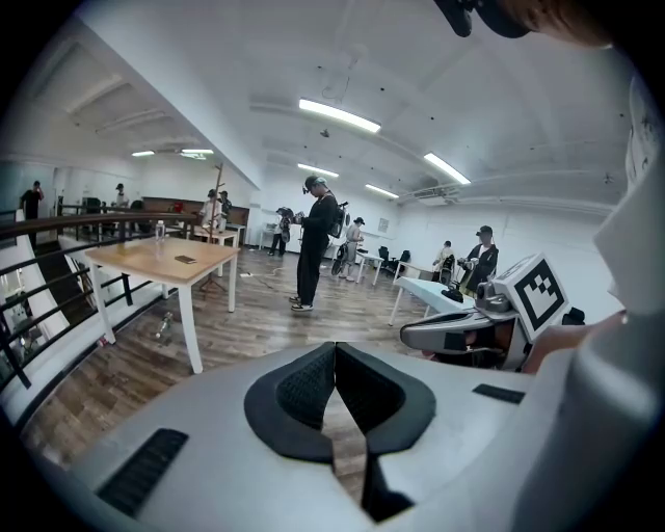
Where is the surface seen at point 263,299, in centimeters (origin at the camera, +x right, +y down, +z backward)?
(-100.8, 49.2, -211.2)

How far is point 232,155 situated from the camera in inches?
93.92

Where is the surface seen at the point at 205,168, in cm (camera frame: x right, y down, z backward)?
(-458.3, -345.7, -413.2)

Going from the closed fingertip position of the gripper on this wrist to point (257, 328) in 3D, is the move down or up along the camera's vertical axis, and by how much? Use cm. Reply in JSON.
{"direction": "down", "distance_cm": 61.3}

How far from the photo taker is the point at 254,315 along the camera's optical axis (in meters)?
1.70

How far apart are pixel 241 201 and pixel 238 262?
2.89 m

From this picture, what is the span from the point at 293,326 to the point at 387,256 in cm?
511.6

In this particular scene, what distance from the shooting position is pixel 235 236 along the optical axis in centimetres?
277.7

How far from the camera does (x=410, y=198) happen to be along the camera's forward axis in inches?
205.52

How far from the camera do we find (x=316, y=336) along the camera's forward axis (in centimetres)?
163.3

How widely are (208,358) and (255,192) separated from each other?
5.54 metres

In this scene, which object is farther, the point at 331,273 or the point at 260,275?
the point at 331,273

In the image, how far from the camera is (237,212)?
5015 millimetres

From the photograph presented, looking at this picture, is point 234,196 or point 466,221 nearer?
point 466,221

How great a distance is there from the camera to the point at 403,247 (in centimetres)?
586.3

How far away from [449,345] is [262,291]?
255.8 centimetres

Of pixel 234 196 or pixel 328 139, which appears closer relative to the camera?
pixel 328 139

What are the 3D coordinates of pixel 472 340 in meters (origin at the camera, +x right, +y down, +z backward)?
(0.141, 0.077, -0.120)

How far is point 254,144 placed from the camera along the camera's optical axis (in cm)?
325.0

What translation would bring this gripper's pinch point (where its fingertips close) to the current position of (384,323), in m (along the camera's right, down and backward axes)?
(0.771, 0.834, -2.135)

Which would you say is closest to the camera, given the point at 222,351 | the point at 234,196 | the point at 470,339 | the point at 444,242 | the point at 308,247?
the point at 470,339

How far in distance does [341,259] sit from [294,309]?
7.322ft

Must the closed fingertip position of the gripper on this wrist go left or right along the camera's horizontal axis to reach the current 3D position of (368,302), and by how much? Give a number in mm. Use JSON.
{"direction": "right", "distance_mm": 654}

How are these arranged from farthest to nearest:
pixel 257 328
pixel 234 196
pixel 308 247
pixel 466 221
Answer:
pixel 234 196 → pixel 466 221 → pixel 308 247 → pixel 257 328

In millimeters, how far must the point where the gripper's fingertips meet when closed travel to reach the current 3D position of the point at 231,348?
1510

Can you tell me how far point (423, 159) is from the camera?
10.272ft

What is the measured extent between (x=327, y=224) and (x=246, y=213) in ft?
15.54
